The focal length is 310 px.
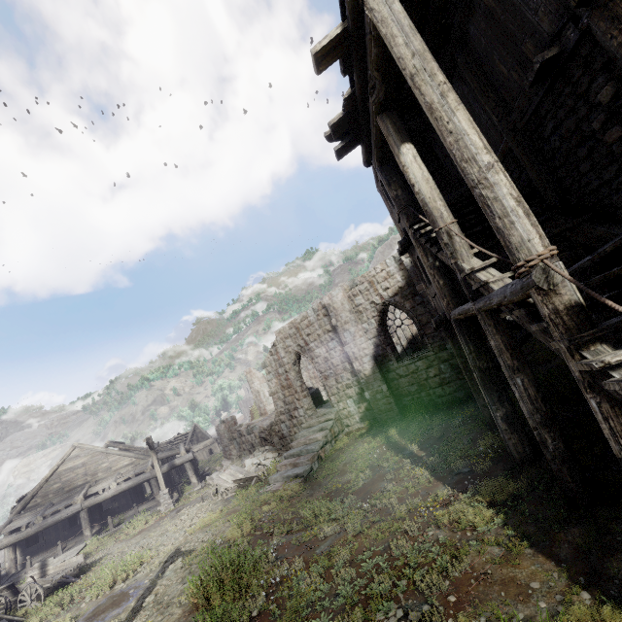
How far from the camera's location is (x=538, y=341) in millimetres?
15398

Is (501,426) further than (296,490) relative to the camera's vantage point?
No

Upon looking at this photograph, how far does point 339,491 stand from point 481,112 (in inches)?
506

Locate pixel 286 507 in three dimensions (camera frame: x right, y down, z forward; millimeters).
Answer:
(-960, 7623, 12047)

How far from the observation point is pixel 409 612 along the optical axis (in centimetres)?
464

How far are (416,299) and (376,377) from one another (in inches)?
176

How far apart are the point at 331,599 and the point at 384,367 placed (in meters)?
11.4

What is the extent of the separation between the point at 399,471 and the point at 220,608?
675 cm

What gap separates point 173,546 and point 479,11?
18633mm

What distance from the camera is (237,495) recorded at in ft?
52.5

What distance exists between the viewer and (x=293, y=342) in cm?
1975

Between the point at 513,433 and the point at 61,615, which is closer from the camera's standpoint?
the point at 513,433

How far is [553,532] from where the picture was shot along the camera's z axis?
5.01 m

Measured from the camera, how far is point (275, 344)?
2064 cm

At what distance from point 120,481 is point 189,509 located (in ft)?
24.9

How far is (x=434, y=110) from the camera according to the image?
173 inches

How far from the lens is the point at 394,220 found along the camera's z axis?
1114 centimetres

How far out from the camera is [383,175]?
9.09 m

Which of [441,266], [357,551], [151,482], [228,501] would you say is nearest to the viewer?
[357,551]

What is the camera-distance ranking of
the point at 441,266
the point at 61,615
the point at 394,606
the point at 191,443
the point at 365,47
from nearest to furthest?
the point at 394,606 < the point at 365,47 < the point at 441,266 < the point at 61,615 < the point at 191,443

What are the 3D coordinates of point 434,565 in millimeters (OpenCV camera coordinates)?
(2044, 4191, 5129)

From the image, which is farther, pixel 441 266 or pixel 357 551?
pixel 441 266

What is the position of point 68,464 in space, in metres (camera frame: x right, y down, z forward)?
(-17.74, 11.20, 22.75)
